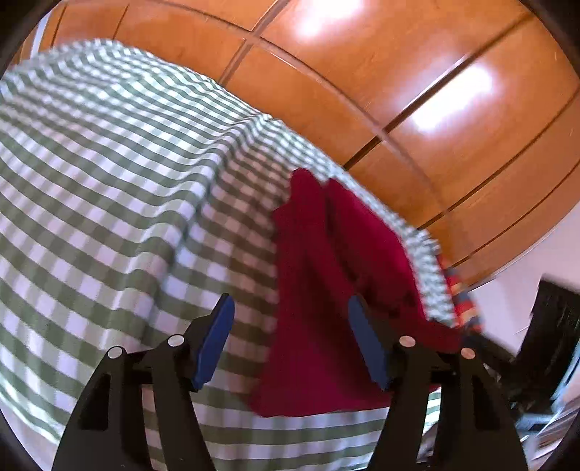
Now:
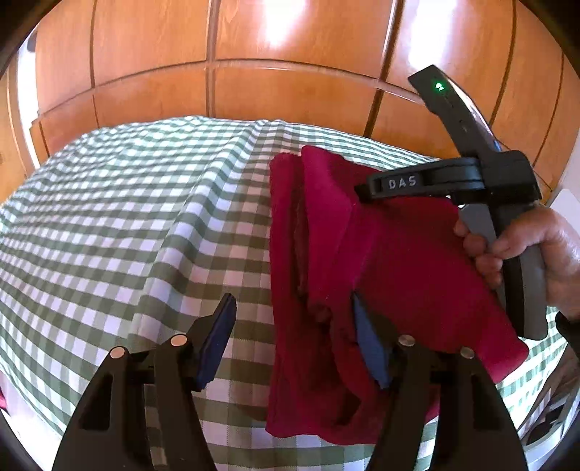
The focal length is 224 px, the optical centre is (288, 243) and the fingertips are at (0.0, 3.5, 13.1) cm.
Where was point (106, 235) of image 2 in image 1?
[90, 173]
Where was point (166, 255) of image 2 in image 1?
[167, 233]
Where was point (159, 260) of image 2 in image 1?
[159, 235]
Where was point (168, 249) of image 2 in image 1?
[170, 227]
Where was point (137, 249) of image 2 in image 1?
[125, 205]
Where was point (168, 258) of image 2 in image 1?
[169, 237]
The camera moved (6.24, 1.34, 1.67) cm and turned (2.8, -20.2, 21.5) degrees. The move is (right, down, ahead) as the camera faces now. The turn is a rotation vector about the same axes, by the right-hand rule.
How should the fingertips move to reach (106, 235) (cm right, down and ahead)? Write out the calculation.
Match in image 1: (90, 173)
Lens distortion: noticeable, but triangulation still works here
With the camera's turn undone = (90, 173) rotated by (-2.8, 20.2, -21.5) degrees = (193, 246)
Parallax in x = 193 − 106 = 87 px
Pixels from centre = 193 − 288 = -95 px
Depth = (focal length × move right − pixels from centre × move ahead) / parallax = (224 × 6.24 − (-95) × 1.67) / 87 = (1397.76 − (-158.65)) / 87 = 1556.41 / 87 = 17.9 cm
Right of the camera ≈ -19.4 cm
Down from the camera ≈ -0.8 cm
From the fingertips = (right, down, depth) − fingertips = (-19.4, -0.8, 17.9) − (0.0, 3.5, 13.1) = (-19.4, -4.3, 4.8) cm
If I closed now, would that point be between the fingertips? no
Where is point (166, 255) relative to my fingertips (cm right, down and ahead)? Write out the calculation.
Match in image 1: (167, 233)
Lens distortion: noticeable, but triangulation still works here
With the camera's turn undone = (167, 233) rotated by (-2.8, 20.2, -21.5) degrees = (260, 271)
Parallax in x = 260 − 166 = 94 px
Pixels from centre = 260 − 288 = -28 px
Depth = (focal length × move right − pixels from centre × move ahead) / parallax = (224 × 6.24 − (-28) × 1.67) / 94 = (1397.76 − (-46.76)) / 94 = 1444.52 / 94 = 15.4 cm
Right of the camera ≈ -9.4 cm
Down from the camera ≈ 0.9 cm
From the fingertips = (right, down, depth) − fingertips = (-9.4, 0.9, 15.4) − (0.0, 3.5, 13.1) = (-9.4, -2.6, 2.3) cm
If I closed now, would that point be between the fingertips? no
